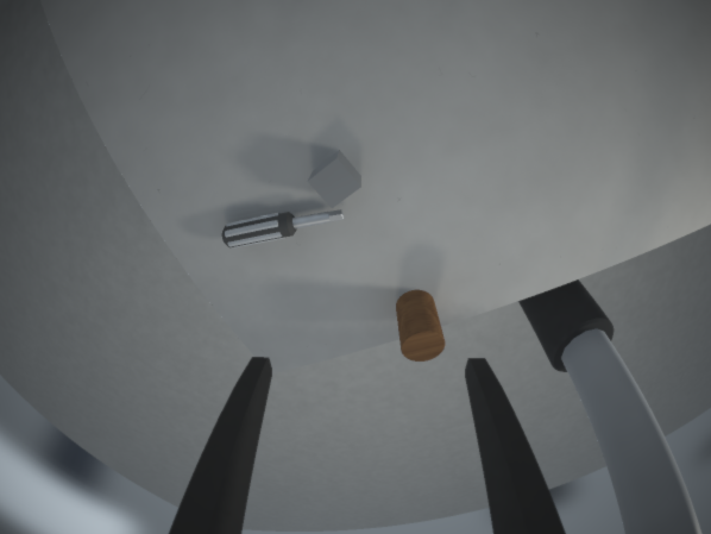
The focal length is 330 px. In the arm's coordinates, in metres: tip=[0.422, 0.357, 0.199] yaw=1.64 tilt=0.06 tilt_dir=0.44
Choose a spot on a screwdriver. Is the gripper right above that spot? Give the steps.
Screwdriver: at (272, 227)
Spot straight below the gripper: (365, 209)
Error right in the image ≈ -0.070 m
Error up in the image ≈ -0.005 m
Image right, in the arm's axes = (cos(yaw), sin(yaw)) = (cos(1.64), sin(1.64)) = (-0.069, 0.998)
Image up, in the arm's axes = (-sin(yaw), cos(yaw)) = (-0.998, -0.069)
Move = error right · image right + error up · image up = -0.070 · (-0.069, 0.998) + (-0.005) · (-0.998, -0.069) = (0.010, -0.070) m
Target = tip + move = (0.422, 0.357) + (0.010, -0.070) = (0.432, 0.287) m
Length of the move = √(0.010² + (-0.070)²) = 0.071 m
Lined up (within 0.02 m)? 0.071 ≥ 0.02, so no
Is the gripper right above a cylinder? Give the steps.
Cylinder: at (419, 326)
Spot straight below the gripper: (365, 209)
Error right in the image ≈ 0.042 m
Error up in the image ≈ -0.078 m
Image right, in the arm's axes = (cos(yaw), sin(yaw)) = (cos(1.64), sin(1.64)) = (-0.069, 0.998)
Image up, in the arm's axes = (-sin(yaw), cos(yaw)) = (-0.998, -0.069)
Move = error right · image right + error up · image up = 0.042 · (-0.069, 0.998) + (-0.078) · (-0.998, -0.069) = (0.075, 0.047) m
Target = tip + move = (0.422, 0.357) + (0.075, 0.047) = (0.497, 0.404) m
Length of the move = √(0.075² + 0.047²) = 0.089 m
Lined up (within 0.02 m)? 0.089 ≥ 0.02, so no
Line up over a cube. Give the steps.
Cube: at (335, 178)
Spot straight below the gripper: (365, 209)
Error right in the image ≈ -0.020 m
Error up in the image ≈ 0.033 m
Image right, in the arm's axes = (cos(yaw), sin(yaw)) = (cos(1.64), sin(1.64)) = (-0.069, 0.998)
Image up, in the arm's axes = (-sin(yaw), cos(yaw)) = (-0.998, -0.069)
Move = error right · image right + error up · image up = -0.020 · (-0.069, 0.998) + 0.033 · (-0.998, -0.069) = (-0.032, -0.022) m
Target = tip + move = (0.422, 0.357) + (-0.032, -0.022) = (0.390, 0.335) m
Length of the move = √((-0.032)² + (-0.022)²) = 0.039 m
Lined up before moving (within 0.02 m)? 0.039 ≥ 0.02, so no
